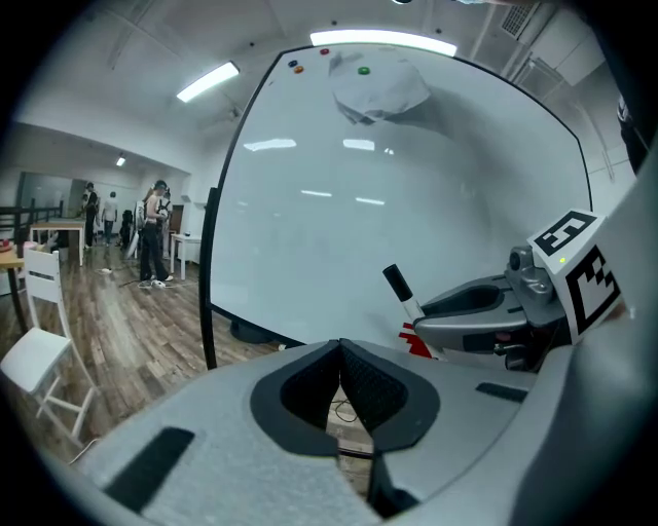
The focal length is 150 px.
[INFO] lens-to-surface at <204, 175> distance (mm): 2308
[INFO] the surface at <262, 392> camera distance (mm): 44
[INFO] camera depth of the surface at <341, 313> (mm): 289
